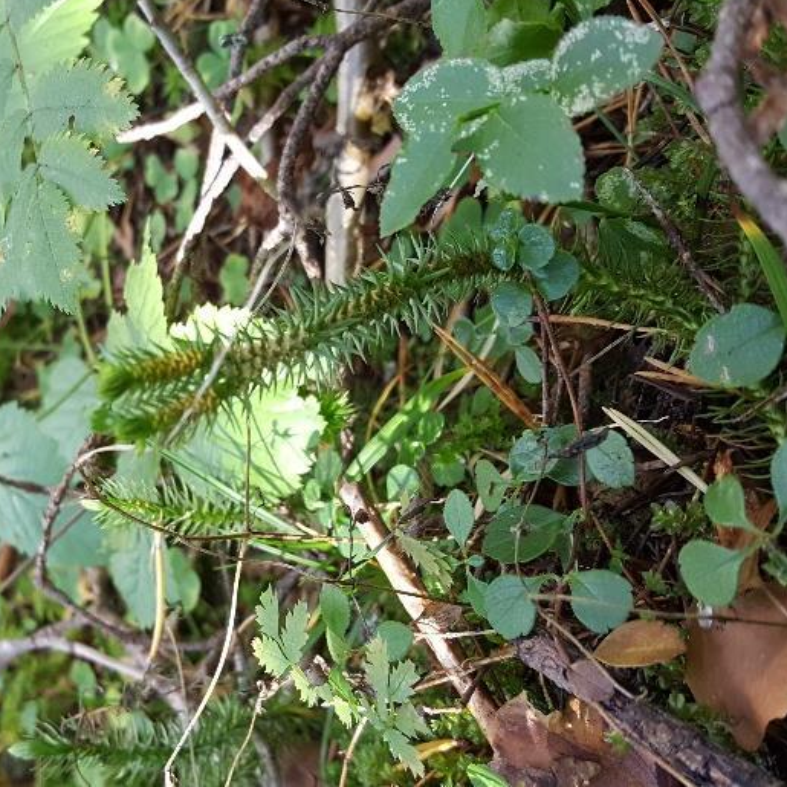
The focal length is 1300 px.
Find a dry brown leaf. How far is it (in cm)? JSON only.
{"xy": [641, 644], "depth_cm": 25.8}
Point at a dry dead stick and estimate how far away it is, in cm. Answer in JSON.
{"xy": [416, 602], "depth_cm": 29.6}
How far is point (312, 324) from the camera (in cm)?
26.2
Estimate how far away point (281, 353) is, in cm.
26.1
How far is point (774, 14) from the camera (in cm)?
22.5
